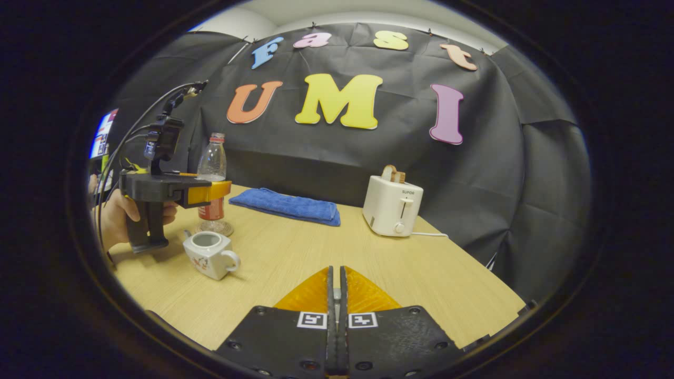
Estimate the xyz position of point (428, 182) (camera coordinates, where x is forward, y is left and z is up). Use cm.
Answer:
(62.1, -37.3, 5.0)

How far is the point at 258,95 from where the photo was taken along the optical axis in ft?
2.288

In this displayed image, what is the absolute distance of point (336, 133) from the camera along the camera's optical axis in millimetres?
662

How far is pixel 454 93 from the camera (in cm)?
48.2

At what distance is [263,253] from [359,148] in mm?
552

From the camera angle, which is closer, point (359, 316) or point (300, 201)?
point (359, 316)

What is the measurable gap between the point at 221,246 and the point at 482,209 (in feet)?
2.804

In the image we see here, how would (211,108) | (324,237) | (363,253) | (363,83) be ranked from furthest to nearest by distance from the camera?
(211,108) → (363,83) → (324,237) → (363,253)

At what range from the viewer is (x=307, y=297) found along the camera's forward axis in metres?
0.088

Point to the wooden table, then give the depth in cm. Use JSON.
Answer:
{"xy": [315, 248], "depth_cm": 33.8}

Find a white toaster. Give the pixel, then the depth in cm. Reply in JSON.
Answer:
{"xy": [392, 210], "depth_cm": 42.7}

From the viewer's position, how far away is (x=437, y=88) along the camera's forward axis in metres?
0.503

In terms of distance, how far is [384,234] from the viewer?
44.5cm

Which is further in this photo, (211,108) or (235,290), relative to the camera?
(211,108)

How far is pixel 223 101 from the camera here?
0.711 m

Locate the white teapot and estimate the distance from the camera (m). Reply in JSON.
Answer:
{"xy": [208, 255], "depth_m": 0.147}

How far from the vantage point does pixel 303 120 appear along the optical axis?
675 mm

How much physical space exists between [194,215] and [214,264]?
30.1 cm

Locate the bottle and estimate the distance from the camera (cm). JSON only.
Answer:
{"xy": [211, 155], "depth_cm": 24.8}

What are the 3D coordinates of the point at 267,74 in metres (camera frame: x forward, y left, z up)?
(0.683, 0.414, 0.788)

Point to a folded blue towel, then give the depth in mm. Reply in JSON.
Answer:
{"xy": [286, 205], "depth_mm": 516}

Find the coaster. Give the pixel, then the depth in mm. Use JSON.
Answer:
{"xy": [216, 229], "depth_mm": 294}

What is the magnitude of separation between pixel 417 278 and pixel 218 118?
1.200 meters
